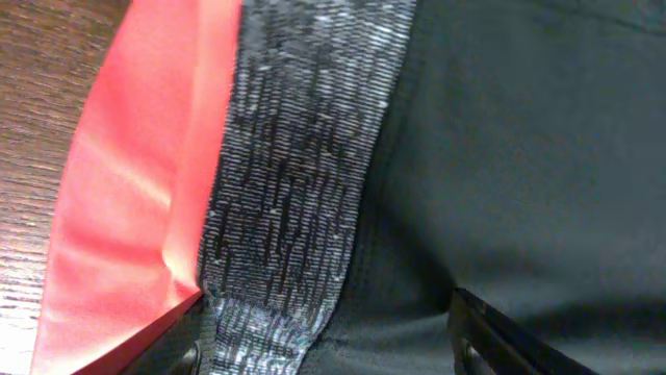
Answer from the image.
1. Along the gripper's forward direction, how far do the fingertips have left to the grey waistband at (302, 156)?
The grey waistband at (302, 156) lies ahead of the gripper tips, along the gripper axis, by 1.8 centimetres.
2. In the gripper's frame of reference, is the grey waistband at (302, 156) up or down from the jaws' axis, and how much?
The gripper's vertical error to the grey waistband at (302, 156), expressed in its own frame, is 3.8 centimetres up.
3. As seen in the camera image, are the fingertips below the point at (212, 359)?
Nope.
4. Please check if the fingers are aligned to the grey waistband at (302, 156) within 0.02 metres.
Nope.
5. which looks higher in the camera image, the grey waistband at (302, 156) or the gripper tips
The grey waistband at (302, 156) is higher in the camera image.
